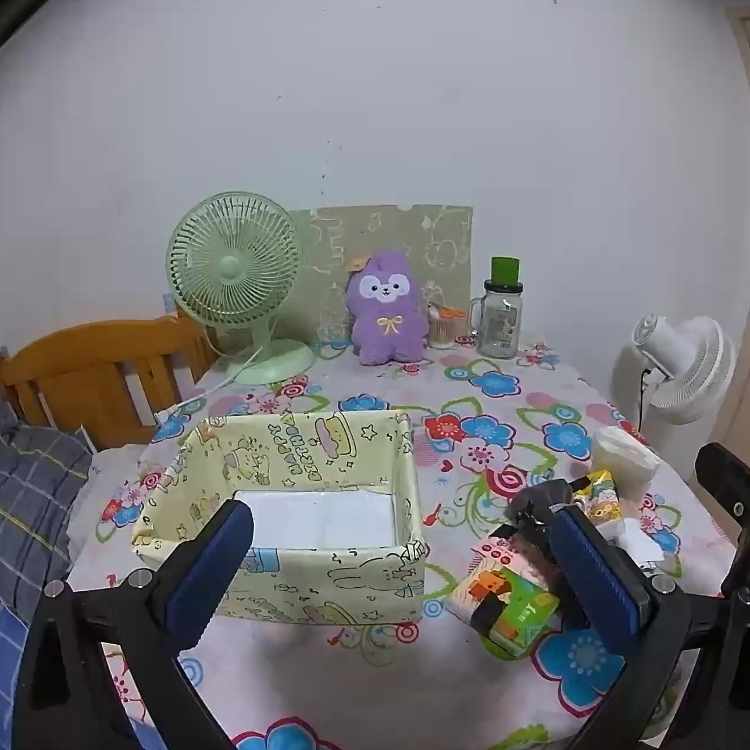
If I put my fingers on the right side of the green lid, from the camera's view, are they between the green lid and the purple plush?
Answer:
No
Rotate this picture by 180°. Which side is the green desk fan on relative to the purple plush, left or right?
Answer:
Right
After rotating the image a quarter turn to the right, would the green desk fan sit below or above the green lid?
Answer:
Above
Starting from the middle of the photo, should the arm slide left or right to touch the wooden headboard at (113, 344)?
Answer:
Left
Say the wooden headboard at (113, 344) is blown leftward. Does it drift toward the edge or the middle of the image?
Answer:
The edge
